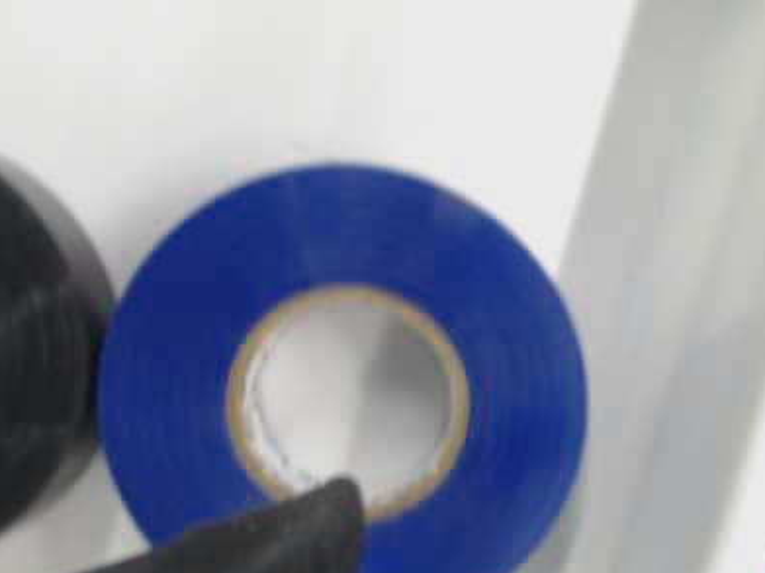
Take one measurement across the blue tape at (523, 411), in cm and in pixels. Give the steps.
True size: about 7.4 cm
Edges: (130, 286), (567, 491)
Size in pixels = sqrt((567 - 130)^2 + (491 - 286)^2) = 483 px
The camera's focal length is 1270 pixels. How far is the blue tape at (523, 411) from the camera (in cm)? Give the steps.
Distance = focal length * true size / size in pixels = 1270 * 7.4 / 483 = 19.5 cm
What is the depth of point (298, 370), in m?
0.21
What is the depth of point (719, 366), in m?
0.20
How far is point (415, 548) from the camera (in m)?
0.20
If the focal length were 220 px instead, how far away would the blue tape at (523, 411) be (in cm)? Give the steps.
Distance = focal length * true size / size in pixels = 220 * 7.4 / 483 = 3.4 cm
